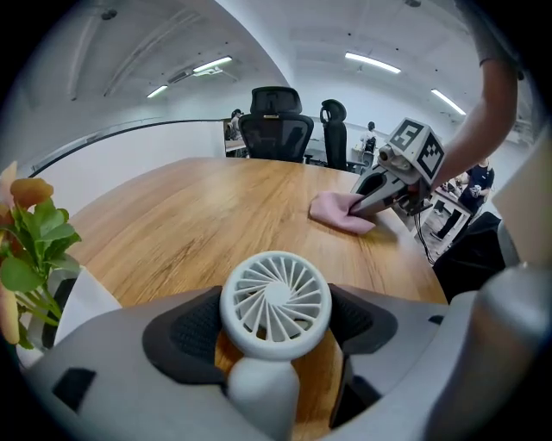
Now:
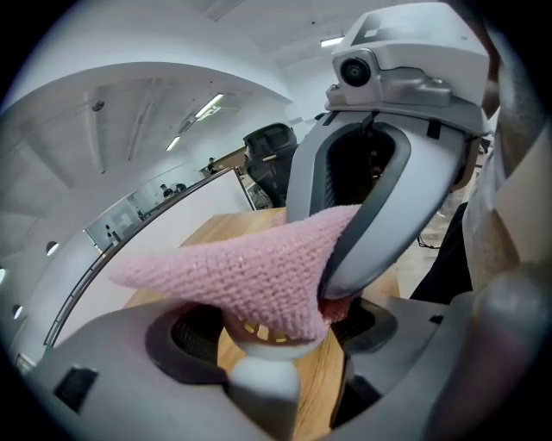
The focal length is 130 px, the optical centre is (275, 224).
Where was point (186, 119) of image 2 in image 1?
[182, 70]
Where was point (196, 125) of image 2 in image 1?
[189, 80]
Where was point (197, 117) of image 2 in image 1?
[195, 72]
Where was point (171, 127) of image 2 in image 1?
[162, 74]
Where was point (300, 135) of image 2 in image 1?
hidden
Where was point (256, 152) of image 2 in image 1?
[259, 106]
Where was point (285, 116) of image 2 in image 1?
hidden
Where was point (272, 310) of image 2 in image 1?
moved
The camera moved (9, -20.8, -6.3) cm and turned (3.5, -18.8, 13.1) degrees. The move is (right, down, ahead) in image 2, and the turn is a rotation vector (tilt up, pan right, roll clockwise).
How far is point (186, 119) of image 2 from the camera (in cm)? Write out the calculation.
Same point in image 1: (182, 70)
Lens distortion: too large to triangulate
Estimated depth ~ 310.7 cm
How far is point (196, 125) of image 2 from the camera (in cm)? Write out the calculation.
Same point in image 1: (189, 80)
Lens distortion: too large to triangulate
Estimated depth ~ 378.4 cm
